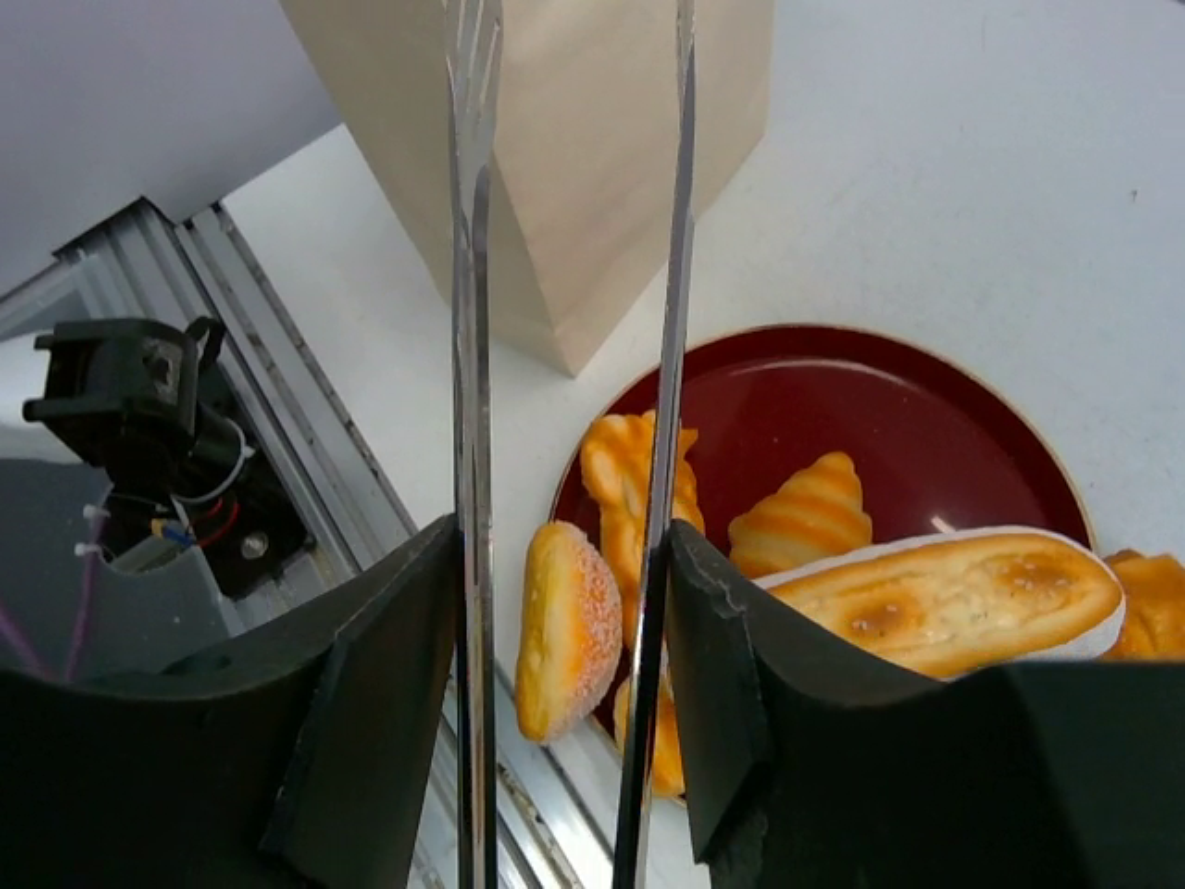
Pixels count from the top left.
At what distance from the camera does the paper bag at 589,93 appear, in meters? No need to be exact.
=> Roughly 0.34 meters from the viewpoint.
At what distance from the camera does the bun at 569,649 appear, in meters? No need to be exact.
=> Roughly 0.35 meters from the viewpoint.
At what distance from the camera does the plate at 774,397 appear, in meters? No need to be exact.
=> Roughly 0.48 meters from the viewpoint.
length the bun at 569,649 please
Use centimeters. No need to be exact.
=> It comes to about 10 centimeters.
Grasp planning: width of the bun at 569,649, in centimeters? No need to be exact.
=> Close to 5 centimeters.
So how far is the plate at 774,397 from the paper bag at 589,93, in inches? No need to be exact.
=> I'd say 9 inches.
